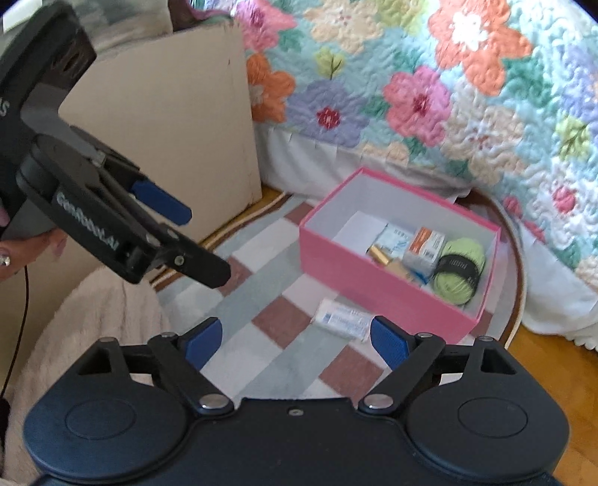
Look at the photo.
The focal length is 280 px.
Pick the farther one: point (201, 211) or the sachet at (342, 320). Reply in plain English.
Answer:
In this photo, of point (201, 211) and the sachet at (342, 320), the more distant one is point (201, 211).
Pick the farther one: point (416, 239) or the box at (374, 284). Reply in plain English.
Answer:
In this photo, of point (416, 239) and the box at (374, 284), the more distant one is point (416, 239).
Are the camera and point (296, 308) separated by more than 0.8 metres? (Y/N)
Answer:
N
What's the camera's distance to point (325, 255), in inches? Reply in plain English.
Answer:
In camera coordinates, point (325, 255) has a depth of 15.7 inches.
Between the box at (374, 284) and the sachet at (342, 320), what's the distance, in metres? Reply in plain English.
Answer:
Measured in 3D, the distance from the box at (374, 284) to the sachet at (342, 320) is 0.070 metres.
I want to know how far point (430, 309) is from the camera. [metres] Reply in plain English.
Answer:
From where the picture was taken, point (430, 309) is about 0.323 metres away.
